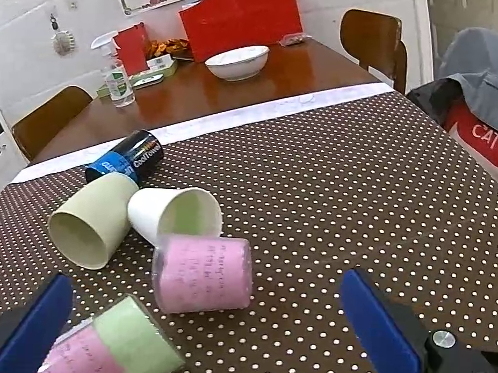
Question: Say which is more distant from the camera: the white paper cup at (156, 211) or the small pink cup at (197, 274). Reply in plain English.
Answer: Probably the white paper cup.

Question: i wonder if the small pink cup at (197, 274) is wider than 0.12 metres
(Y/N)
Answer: N

